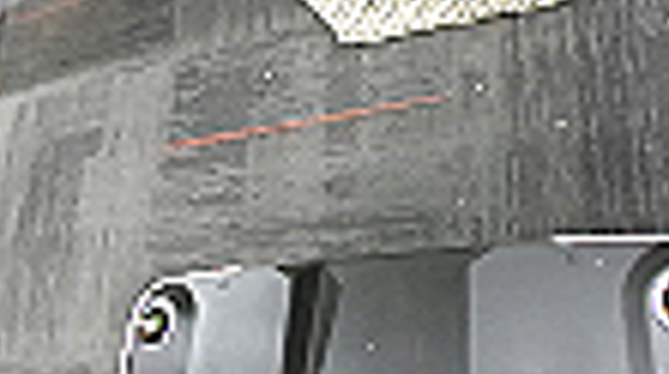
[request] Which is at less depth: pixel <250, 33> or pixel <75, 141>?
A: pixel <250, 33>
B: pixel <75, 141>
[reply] A
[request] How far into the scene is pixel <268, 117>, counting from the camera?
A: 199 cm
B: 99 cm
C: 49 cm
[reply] B
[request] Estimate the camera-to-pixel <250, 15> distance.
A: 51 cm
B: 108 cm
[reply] B
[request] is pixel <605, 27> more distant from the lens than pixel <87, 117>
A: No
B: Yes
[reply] A
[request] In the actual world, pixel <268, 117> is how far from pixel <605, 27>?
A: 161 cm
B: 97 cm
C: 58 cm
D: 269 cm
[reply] C
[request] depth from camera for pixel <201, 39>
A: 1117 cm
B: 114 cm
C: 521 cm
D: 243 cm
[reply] B
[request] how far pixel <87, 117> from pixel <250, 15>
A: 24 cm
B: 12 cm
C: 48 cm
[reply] C
